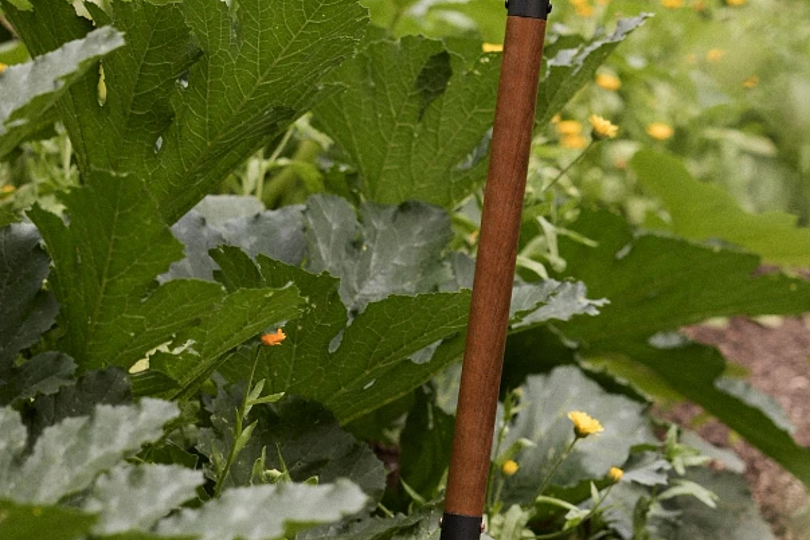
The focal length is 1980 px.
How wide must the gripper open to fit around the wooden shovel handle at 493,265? approx. 3 centimeters
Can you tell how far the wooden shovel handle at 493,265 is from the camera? approx. 174 centimeters
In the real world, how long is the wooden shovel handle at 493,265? approx. 44 centimeters
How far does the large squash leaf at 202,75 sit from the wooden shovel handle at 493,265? approx. 32 centimeters
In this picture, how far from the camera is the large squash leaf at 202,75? approx. 181 centimeters
